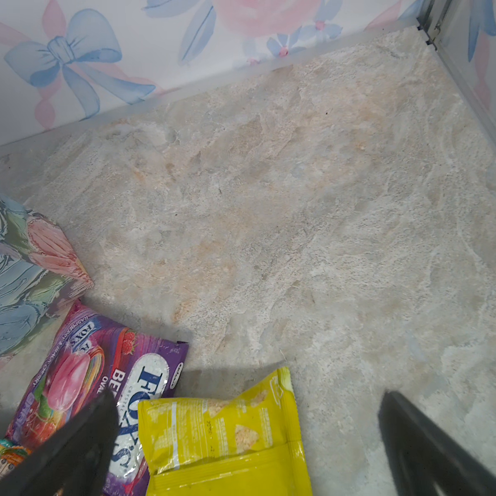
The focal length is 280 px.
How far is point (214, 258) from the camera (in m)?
0.32
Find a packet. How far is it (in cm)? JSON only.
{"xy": [101, 355], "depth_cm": 27.0}
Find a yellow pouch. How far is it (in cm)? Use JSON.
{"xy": [217, 447], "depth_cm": 22.3}
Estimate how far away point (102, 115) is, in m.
0.43
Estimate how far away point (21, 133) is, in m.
0.44
